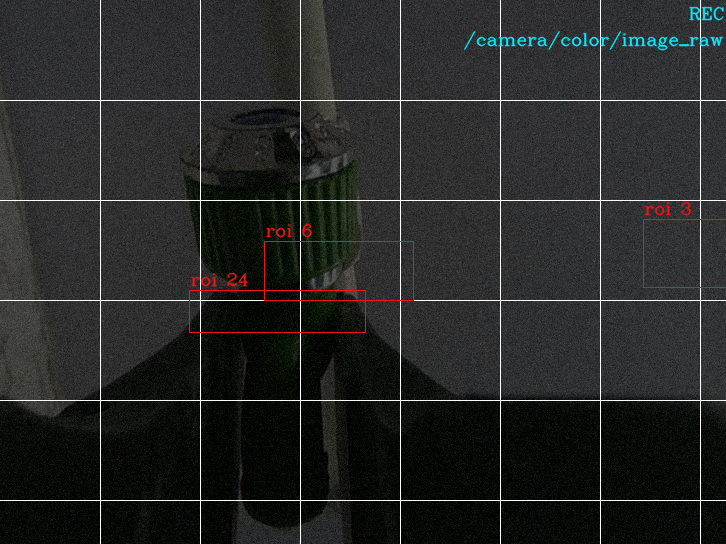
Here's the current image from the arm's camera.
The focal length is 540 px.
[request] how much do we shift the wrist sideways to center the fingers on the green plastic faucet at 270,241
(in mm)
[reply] 2 mm left
